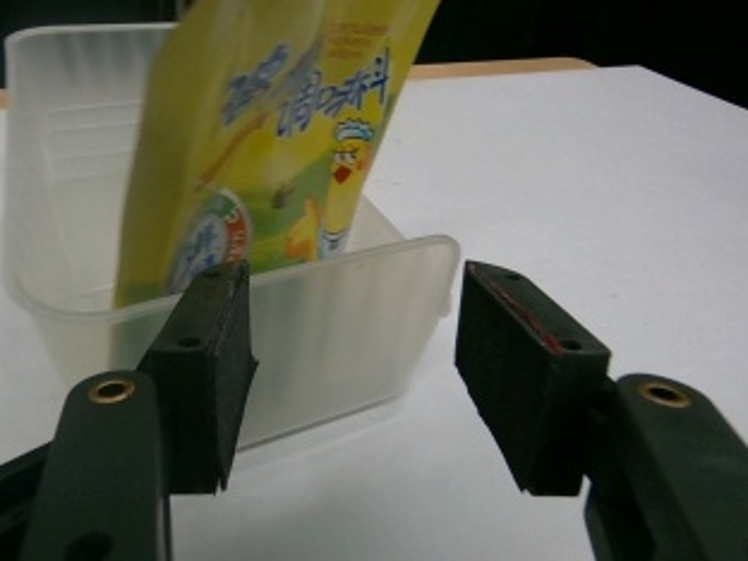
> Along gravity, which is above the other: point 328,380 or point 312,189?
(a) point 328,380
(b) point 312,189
b
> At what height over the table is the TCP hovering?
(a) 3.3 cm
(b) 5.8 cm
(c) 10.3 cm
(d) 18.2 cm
c
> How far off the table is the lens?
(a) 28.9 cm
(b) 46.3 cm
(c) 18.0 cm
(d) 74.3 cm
c
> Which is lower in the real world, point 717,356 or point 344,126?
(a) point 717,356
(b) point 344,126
a
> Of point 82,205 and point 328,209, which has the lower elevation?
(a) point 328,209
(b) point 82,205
b
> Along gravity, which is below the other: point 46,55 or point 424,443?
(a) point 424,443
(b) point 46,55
a
